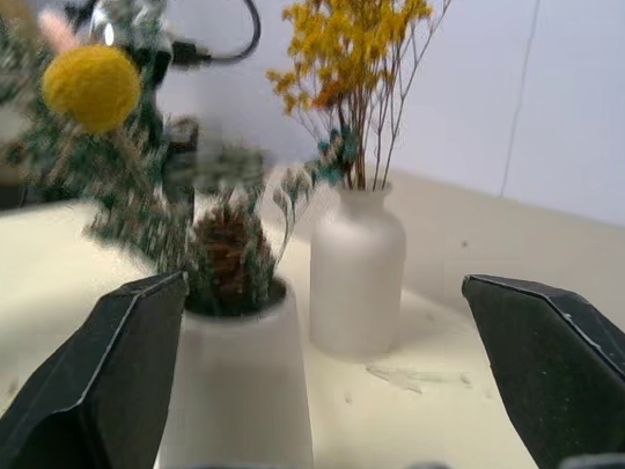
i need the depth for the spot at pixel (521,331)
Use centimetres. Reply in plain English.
Estimated at 8.3 cm.
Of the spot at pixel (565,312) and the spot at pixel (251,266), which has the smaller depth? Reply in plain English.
The spot at pixel (565,312) is closer.
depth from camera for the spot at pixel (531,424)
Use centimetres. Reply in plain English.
Maybe 8.0 cm.
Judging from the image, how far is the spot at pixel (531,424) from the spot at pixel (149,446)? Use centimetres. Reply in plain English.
About 6.5 cm apart.
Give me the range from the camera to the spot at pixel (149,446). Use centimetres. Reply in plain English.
The spot at pixel (149,446) sits about 7.5 cm away.
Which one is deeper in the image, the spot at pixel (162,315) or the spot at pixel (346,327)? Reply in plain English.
My answer is the spot at pixel (346,327).
